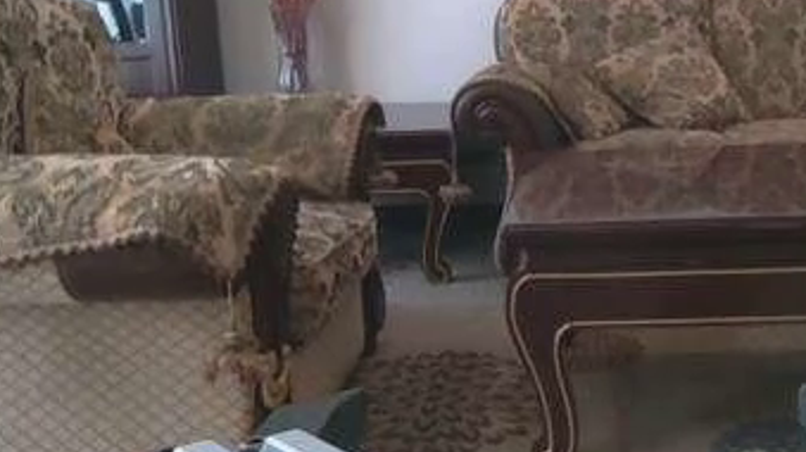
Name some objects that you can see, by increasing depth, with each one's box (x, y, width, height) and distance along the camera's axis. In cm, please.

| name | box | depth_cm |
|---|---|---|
| wooden side table | [371, 102, 100, 181] | 292.3 |
| throw pillow | [518, 64, 114, 76] | 293.8 |
| throw pillow | [594, 26, 153, 102] | 313.3 |

